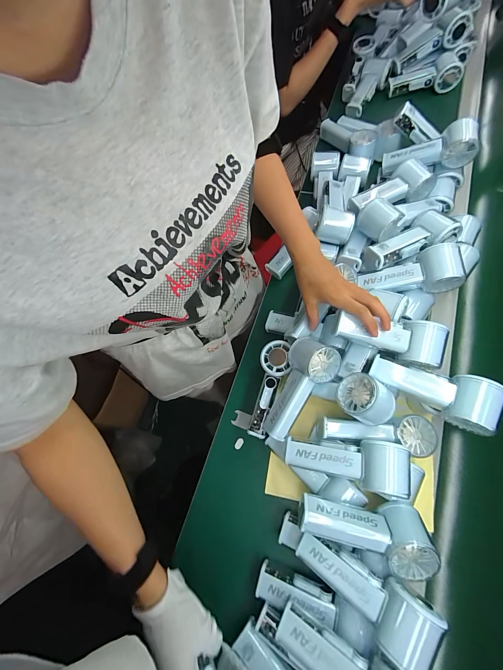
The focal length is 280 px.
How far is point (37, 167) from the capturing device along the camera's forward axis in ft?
0.469

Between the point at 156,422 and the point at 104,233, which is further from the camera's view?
the point at 156,422

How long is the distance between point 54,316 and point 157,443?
1102 mm

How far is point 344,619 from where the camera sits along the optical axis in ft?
1.072

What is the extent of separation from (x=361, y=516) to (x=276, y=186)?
1.452 feet

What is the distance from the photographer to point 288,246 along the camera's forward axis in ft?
1.291

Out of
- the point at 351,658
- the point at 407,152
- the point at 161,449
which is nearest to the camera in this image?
the point at 351,658

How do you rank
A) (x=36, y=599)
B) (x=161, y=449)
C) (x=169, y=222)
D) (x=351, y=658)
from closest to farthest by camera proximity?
(x=169, y=222), (x=351, y=658), (x=36, y=599), (x=161, y=449)

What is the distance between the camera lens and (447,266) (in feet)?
1.335

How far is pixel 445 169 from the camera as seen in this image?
50.8 centimetres

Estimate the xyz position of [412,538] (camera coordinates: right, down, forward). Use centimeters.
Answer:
(18.3, 23.2, 31.4)

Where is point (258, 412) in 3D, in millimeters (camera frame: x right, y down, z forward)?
(11, 124, 439)

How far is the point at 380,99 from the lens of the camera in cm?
69.4

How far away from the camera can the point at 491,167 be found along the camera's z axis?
1.187 m

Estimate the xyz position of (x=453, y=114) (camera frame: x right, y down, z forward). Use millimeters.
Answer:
(468, -512, 639)

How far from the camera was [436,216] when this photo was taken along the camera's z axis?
0.455 metres

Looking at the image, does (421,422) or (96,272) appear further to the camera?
(421,422)

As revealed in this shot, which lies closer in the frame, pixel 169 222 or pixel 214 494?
pixel 169 222

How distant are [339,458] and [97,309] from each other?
0.335 m

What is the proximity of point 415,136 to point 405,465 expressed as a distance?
61.2 cm

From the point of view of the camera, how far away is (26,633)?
32.9cm

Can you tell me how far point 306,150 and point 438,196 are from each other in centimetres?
54.5

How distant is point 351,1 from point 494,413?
32.63 inches
